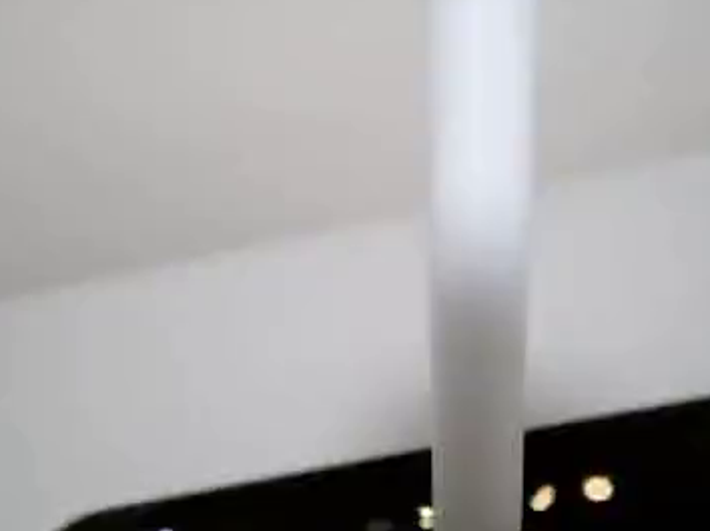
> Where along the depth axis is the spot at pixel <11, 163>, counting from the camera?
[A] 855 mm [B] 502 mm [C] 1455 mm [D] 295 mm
D
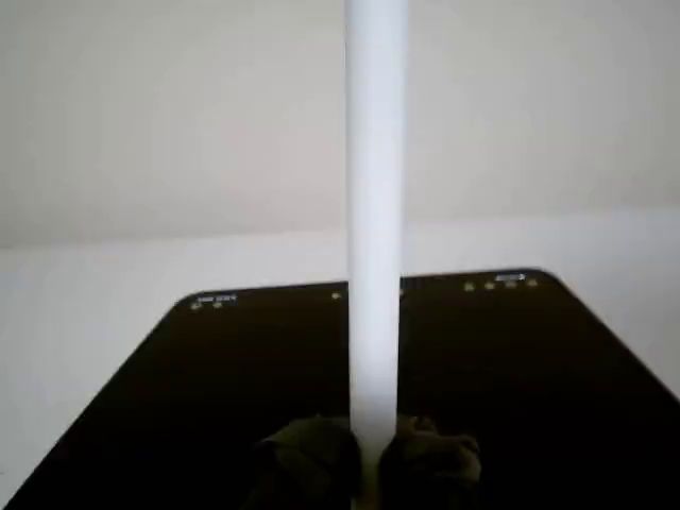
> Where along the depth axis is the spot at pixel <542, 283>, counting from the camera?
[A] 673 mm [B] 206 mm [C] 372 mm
B
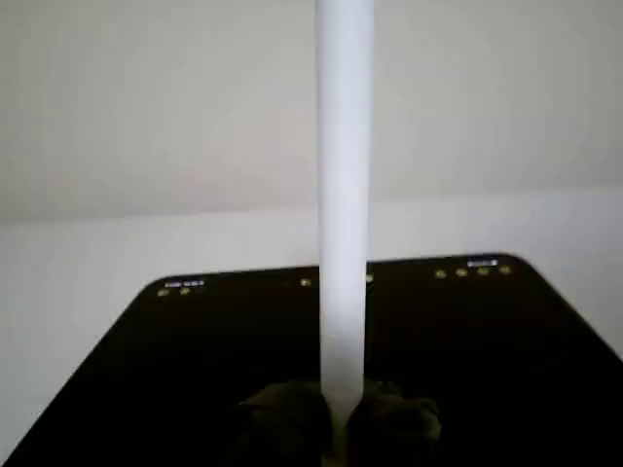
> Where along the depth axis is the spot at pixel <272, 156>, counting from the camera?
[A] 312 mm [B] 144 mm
A
